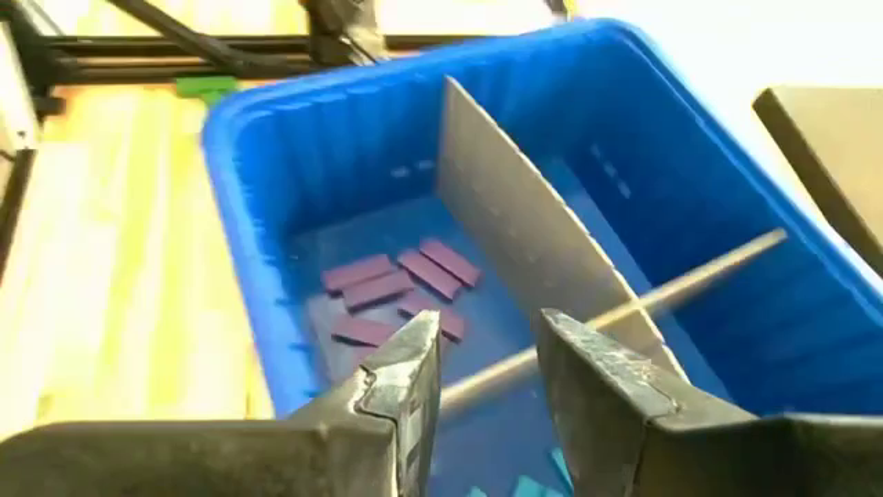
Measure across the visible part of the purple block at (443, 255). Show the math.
True size ~ 7.7 cm
Edges: (424, 242), (477, 279)
Apparent size = sqrt((477 - 424)**2 + (279 - 242)**2) = 65 px
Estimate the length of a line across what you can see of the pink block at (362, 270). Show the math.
True size ~ 7.7 cm
Edges: (323, 283), (389, 262)
Apparent size = sqrt((389 - 323)**2 + (283 - 262)**2) = 69 px
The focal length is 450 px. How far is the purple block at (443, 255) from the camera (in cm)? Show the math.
Depth = focal length * true size / apparent size = 450 * 7.7 / 65 = 53.3 cm
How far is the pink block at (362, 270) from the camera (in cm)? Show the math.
Depth = focal length * true size / apparent size = 450 * 7.7 / 69 = 50.2 cm
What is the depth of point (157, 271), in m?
0.483
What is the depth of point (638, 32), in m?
0.453
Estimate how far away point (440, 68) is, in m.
0.406
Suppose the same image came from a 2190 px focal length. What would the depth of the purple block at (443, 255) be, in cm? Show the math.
Depth = focal length * true size / apparent size = 2190 * 7.7 / 65 = 259.4 cm
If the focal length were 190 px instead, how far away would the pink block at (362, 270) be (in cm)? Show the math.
Depth = focal length * true size / apparent size = 190 * 7.7 / 69 = 21.2 cm
